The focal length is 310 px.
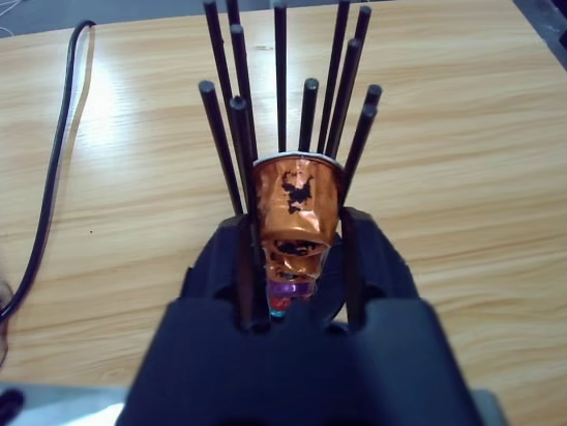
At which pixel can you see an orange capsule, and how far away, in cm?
[292, 215], 10.1 cm

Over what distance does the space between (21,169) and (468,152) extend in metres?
0.449

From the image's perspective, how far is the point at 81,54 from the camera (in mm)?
382

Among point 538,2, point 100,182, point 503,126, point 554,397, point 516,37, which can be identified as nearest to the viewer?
point 554,397

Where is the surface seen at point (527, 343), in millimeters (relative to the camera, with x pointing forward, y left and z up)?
(232, -197, -105)

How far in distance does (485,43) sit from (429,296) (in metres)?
0.362

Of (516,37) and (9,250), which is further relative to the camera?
(516,37)

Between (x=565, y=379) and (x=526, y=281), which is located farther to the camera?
(x=526, y=281)

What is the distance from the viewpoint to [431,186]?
300 mm

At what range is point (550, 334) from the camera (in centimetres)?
23.4

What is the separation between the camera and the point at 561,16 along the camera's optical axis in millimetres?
1696

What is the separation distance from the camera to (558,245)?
27.1cm

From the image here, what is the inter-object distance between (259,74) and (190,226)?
202mm

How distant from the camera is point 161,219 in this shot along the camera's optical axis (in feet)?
0.930

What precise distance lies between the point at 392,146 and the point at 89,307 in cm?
31.5

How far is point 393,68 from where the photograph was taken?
0.376 meters

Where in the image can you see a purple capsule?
[287, 290]

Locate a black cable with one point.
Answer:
[54, 173]

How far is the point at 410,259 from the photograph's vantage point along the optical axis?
26.5 centimetres

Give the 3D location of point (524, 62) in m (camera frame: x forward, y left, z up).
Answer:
(0.385, -0.309, 0.194)
